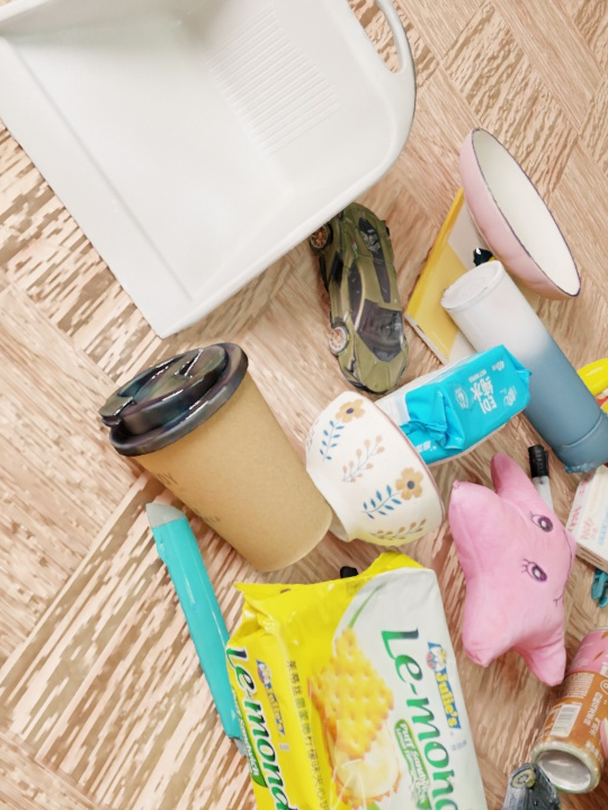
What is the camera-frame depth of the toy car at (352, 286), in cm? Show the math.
Opposite edges: (347, 205), (384, 394)
Real size parallel to the image plane ≈ 15.2 cm
Size in the image = √((384 - 347)² + (394 - 205)²) = 193 px
Focal length ≈ 1030 px
Depth = focal length · real size / size in the image = 1030 · 15.2 / 193 = 81.1 cm
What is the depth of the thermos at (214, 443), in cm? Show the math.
Opposite edges: (163, 360), (278, 570)
Real size parallel to the image plane ≈ 14.5 cm
Size in the image = √((278 - 163)² + (570 - 360)²) = 239 px
Depth = focal length · real size / size in the image = 1030 · 14.5 / 239 = 62.5 cm
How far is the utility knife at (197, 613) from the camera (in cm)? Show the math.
Opposite edges: (153, 502), (246, 751)
Real size parallel to the image plane ≈ 15.8 cm
Size in the image = √((246 - 153)² + (751 - 502)²) = 266 px
Depth = focal length · real size / size in the image = 1030 · 15.8 / 266 = 61.2 cm
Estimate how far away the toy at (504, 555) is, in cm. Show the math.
Opposite edges: (508, 455), (533, 674)
Real size parallel to the image plane ≈ 17.5 cm
Size in the image = √((533 - 508)² + (674 - 455)²) = 220 px
Depth = focal length · real size / size in the image = 1030 · 17.5 / 220 = 81.9 cm
